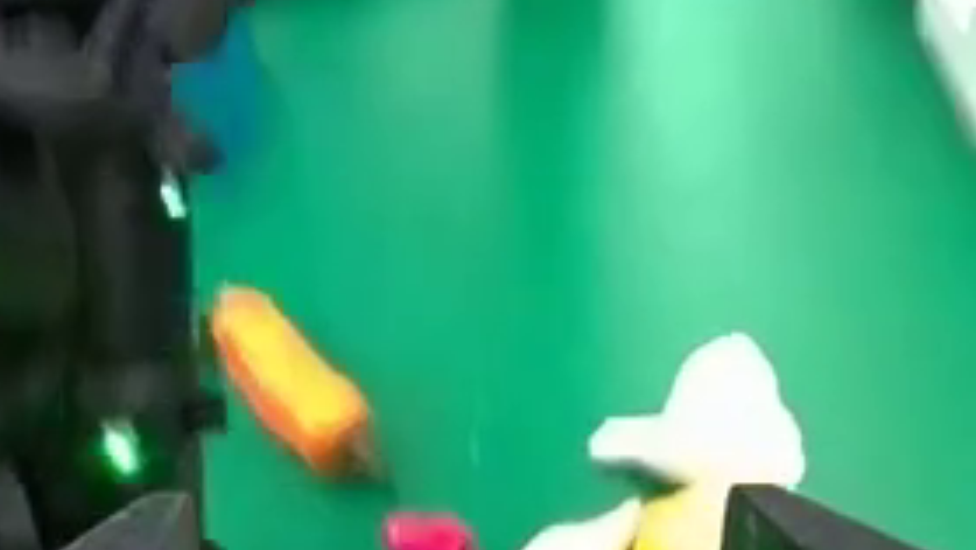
> Determine the physical width of the carrot near (306, 397).
Around 38 mm, I'd say.
> Depth of the carrot near (306, 397) from the viewer?
Roughly 469 mm.
